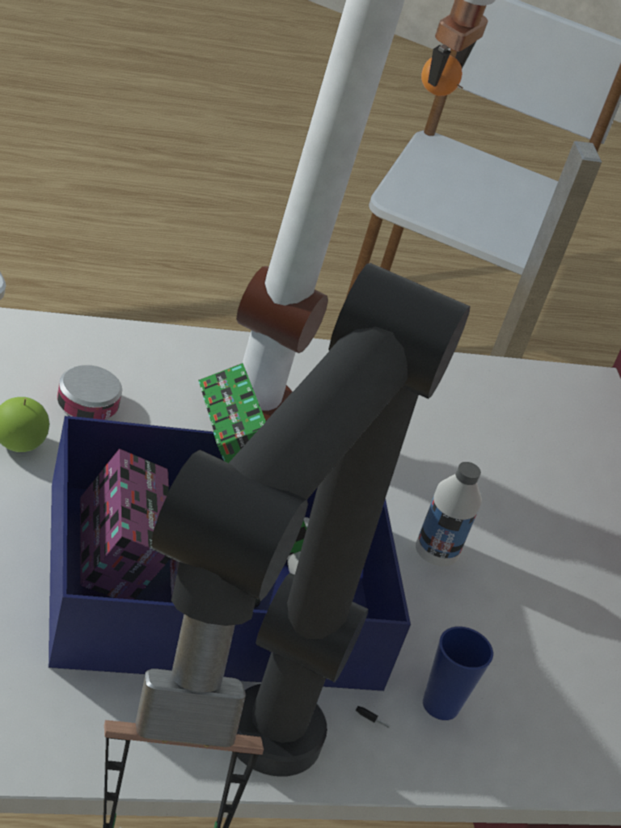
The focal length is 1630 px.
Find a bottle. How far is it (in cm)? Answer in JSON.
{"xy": [450, 517], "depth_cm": 208.5}
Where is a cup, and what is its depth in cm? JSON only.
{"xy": [456, 671], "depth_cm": 187.4}
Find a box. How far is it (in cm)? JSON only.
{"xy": [122, 526], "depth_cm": 189.4}
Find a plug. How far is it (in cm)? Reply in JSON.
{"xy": [370, 716], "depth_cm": 190.8}
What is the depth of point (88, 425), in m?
2.018
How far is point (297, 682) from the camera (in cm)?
174.9
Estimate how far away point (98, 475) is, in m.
2.017
